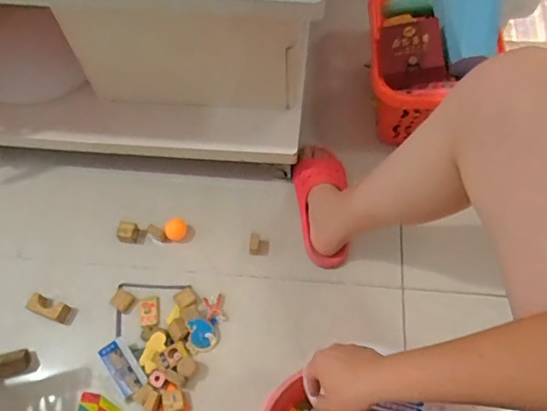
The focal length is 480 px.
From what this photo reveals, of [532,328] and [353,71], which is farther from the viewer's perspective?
[353,71]

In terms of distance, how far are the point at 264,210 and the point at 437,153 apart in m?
0.459

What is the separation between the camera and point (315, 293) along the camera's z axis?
2.844ft

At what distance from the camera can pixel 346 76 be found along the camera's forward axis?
1.199 metres

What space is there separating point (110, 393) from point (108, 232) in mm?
300

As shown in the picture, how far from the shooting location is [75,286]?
34.30 inches

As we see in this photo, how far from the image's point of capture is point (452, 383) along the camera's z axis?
1.408 ft

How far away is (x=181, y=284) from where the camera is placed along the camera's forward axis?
86.5cm

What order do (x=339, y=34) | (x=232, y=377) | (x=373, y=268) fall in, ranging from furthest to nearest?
(x=339, y=34) > (x=373, y=268) > (x=232, y=377)

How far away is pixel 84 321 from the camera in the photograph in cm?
84.5

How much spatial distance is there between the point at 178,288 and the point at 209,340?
0.108m

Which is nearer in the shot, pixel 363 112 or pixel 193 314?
pixel 193 314

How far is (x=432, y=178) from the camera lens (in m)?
0.557

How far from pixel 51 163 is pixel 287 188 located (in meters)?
0.492

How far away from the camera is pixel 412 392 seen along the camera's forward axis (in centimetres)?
45.4

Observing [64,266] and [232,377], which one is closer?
[232,377]

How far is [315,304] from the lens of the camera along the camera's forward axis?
86.2cm

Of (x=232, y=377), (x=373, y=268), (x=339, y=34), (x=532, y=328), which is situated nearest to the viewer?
(x=532, y=328)

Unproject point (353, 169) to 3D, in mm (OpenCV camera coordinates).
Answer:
(166, -74, 999)

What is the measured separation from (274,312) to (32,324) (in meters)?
0.421

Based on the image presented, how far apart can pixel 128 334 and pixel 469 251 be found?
0.635m

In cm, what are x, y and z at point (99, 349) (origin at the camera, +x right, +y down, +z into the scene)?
(-29.8, 24.6, 82.5)

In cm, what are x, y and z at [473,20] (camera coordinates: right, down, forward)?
(41.9, -38.8, 101.0)
